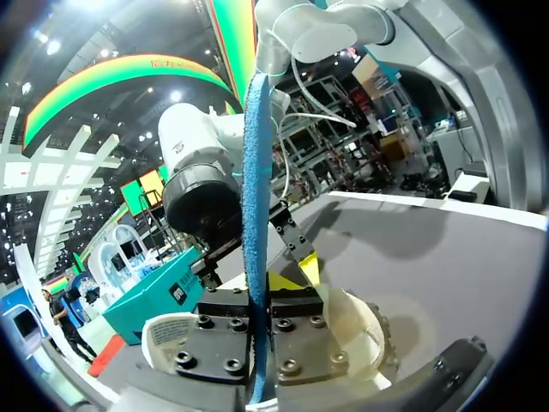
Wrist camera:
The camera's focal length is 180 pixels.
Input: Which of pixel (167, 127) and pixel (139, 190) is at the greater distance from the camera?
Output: pixel (139, 190)
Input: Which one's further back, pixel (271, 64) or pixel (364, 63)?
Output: pixel (364, 63)
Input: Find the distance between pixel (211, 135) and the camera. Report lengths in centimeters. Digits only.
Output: 25
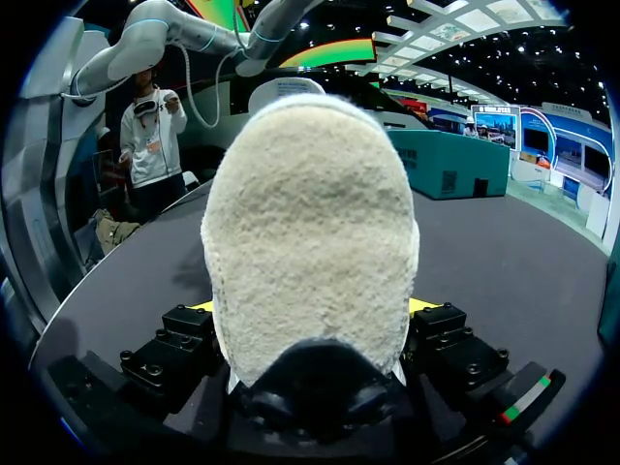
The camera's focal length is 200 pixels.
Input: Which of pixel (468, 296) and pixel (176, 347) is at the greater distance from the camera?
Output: pixel (468, 296)
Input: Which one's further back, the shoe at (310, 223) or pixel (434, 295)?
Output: pixel (434, 295)
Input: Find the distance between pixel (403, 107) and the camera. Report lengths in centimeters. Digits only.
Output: 233
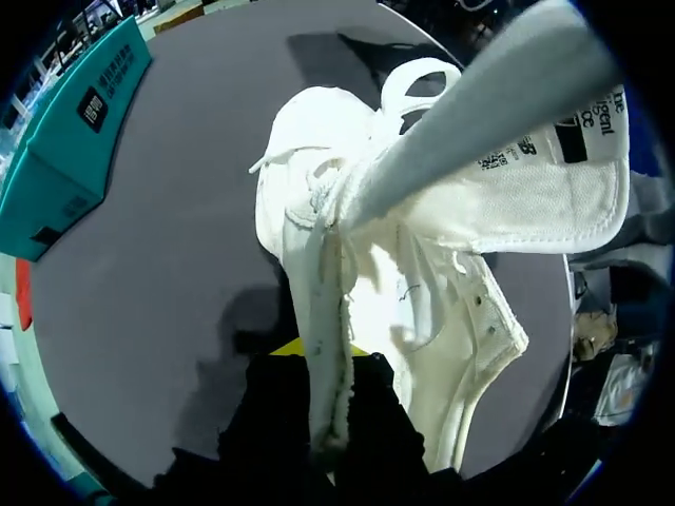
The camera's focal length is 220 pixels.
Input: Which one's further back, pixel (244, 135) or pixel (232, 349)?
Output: pixel (244, 135)
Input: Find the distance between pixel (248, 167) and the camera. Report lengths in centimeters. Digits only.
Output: 18
